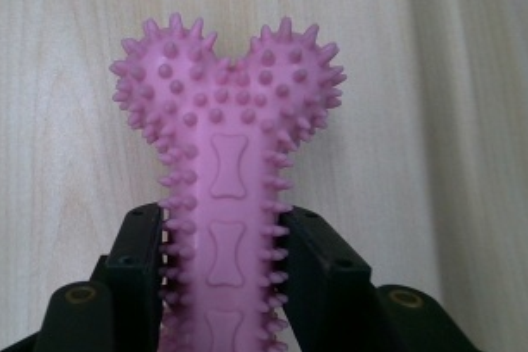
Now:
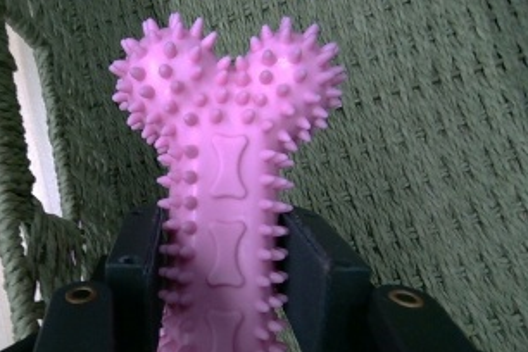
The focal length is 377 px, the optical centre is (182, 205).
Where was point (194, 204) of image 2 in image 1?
moved
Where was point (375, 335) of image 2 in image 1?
on the gripper
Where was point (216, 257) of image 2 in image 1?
moved
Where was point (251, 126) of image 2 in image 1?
moved
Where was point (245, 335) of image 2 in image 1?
moved
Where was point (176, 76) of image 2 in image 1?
moved
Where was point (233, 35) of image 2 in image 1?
out of view
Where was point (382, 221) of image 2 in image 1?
out of view
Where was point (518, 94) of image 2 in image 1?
out of view
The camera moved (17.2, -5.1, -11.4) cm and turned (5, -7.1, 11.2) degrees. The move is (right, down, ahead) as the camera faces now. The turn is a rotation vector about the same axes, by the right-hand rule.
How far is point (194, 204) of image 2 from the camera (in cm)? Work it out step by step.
Match in image 1: it moved, so can't triangulate
Depth by eye ~ 7.7 cm
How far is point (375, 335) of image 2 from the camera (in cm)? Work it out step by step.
Match in image 1: it moves with the camera, so can't triangulate
Depth by eye ~ 6.2 cm
